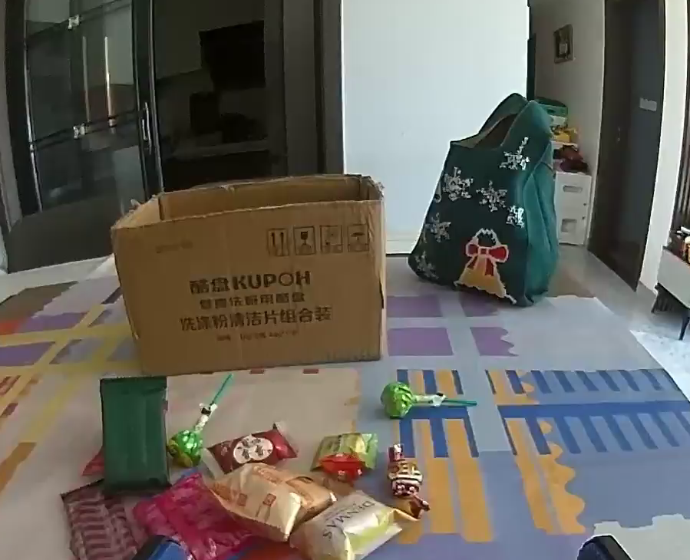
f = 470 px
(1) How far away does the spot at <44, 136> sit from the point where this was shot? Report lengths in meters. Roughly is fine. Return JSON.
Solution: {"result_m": 1.72}
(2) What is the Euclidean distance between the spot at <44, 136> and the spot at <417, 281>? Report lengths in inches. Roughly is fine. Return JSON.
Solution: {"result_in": 75}
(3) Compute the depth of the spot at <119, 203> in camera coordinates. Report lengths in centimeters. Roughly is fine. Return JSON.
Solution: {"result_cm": 102}
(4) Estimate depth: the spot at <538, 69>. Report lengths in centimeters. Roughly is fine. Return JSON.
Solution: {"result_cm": 419}
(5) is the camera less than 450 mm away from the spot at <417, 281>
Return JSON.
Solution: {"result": false}
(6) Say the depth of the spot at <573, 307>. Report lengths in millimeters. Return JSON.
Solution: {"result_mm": 531}
